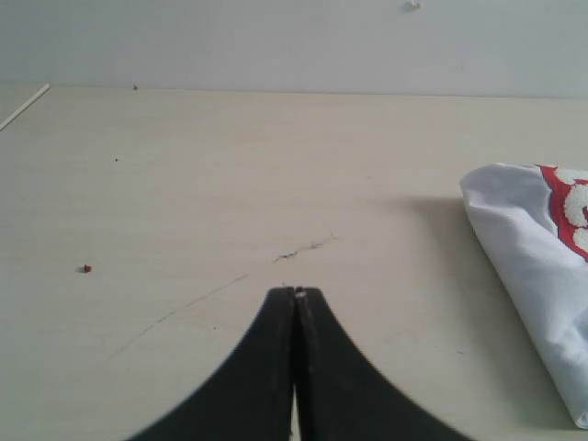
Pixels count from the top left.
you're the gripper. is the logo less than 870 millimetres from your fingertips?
Yes

